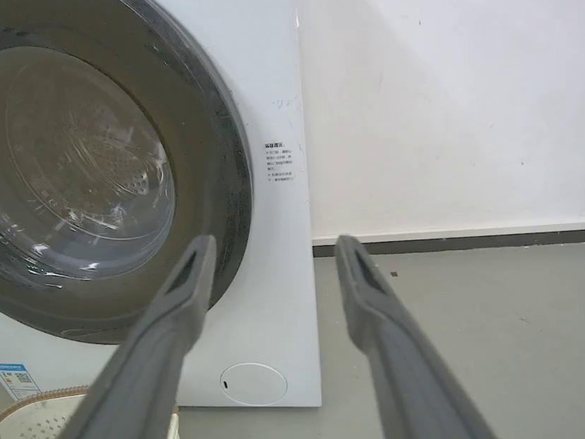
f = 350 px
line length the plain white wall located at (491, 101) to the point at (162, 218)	0.80 metres
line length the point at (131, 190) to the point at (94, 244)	0.12 metres
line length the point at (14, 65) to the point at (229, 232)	0.31 metres
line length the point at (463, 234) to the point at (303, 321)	0.69 metres
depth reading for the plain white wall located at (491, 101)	0.85 metres
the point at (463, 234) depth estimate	1.01 metres
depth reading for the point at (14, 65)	0.37 metres
